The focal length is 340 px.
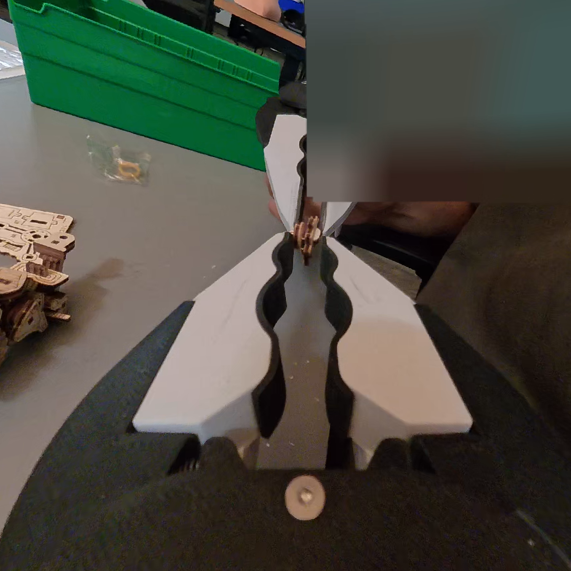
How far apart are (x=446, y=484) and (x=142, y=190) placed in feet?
1.128

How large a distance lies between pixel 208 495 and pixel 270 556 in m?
0.012

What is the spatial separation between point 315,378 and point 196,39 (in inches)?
20.81

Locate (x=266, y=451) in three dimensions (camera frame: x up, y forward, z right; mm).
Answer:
(-89, 192, -9)

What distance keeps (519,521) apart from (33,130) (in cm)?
44.8

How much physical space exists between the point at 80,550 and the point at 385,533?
41 mm

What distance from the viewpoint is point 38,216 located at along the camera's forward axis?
25.9 cm

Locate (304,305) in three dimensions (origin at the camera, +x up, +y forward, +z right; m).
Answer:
(-0.015, 0.288, 0.018)

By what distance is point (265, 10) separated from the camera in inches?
53.67

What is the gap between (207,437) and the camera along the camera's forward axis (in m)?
0.066

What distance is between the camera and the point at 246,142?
0.421 metres

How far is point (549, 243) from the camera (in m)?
0.203

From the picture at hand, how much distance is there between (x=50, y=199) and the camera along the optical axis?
0.281 metres

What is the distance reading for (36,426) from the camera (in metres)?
0.169

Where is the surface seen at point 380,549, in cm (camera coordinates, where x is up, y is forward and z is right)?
(-3.5, 4.6, 1.3)

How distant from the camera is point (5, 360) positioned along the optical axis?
0.185 m

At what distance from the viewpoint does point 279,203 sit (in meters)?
0.167
